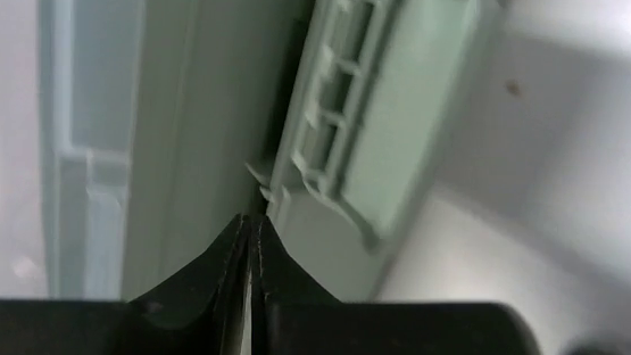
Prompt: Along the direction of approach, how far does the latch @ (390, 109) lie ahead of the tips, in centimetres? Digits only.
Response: 3.2

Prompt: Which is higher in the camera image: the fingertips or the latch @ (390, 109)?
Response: the latch @ (390, 109)

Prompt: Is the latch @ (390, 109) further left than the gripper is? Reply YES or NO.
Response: NO

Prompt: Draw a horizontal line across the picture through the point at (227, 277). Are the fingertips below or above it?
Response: above

